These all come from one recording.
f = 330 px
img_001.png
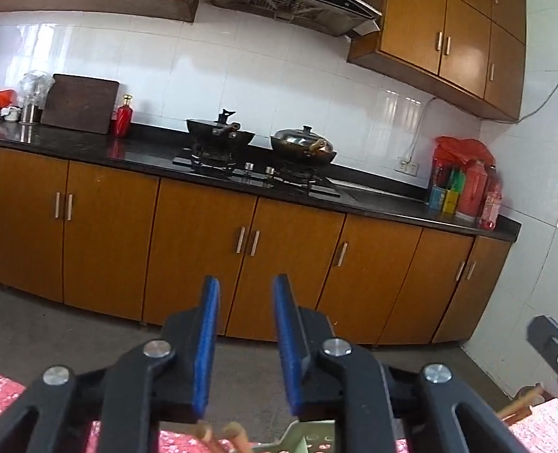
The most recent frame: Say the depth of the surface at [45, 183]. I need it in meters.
Around 1.1 m.
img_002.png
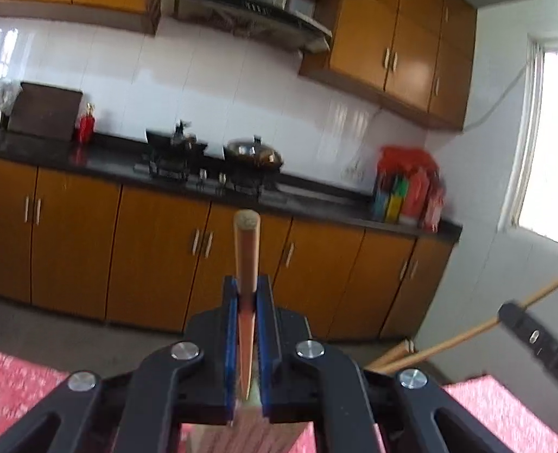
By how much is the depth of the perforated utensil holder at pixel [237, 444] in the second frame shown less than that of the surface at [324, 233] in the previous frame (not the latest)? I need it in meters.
1.0 m.
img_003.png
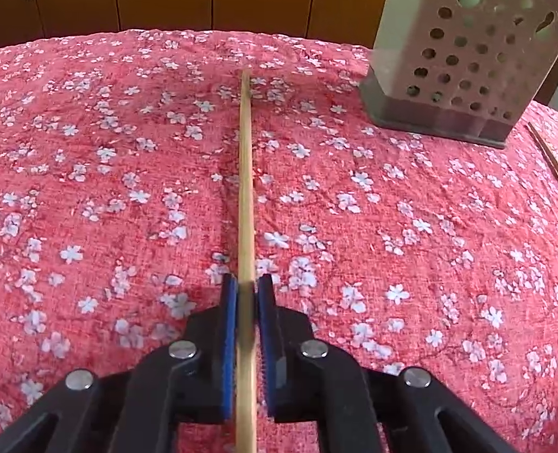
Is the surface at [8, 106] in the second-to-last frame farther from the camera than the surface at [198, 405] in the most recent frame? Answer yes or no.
Yes.
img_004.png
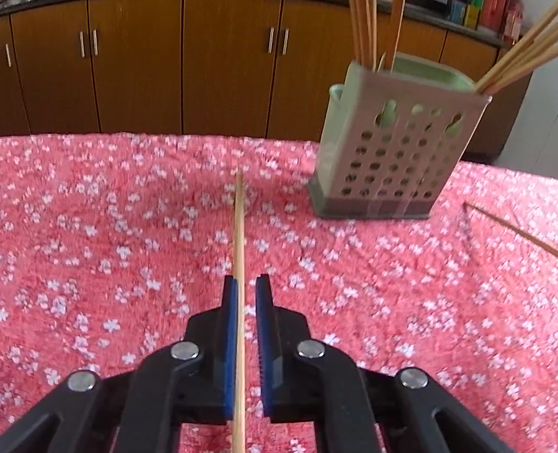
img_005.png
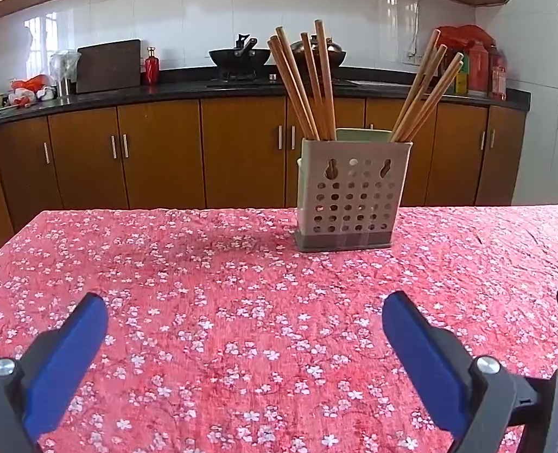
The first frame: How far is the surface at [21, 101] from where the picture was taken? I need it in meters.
Around 1.3 m.
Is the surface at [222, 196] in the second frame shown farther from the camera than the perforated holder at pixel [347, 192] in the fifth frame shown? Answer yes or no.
Yes.
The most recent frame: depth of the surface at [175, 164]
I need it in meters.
Around 1.4 m.
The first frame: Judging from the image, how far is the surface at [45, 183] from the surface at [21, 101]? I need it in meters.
Around 0.7 m.
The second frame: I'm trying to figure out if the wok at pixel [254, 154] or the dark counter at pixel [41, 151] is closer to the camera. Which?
The dark counter.
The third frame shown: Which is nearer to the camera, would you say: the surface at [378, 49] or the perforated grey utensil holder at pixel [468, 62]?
The perforated grey utensil holder at pixel [468, 62].
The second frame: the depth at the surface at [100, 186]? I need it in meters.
Around 1.2 m.
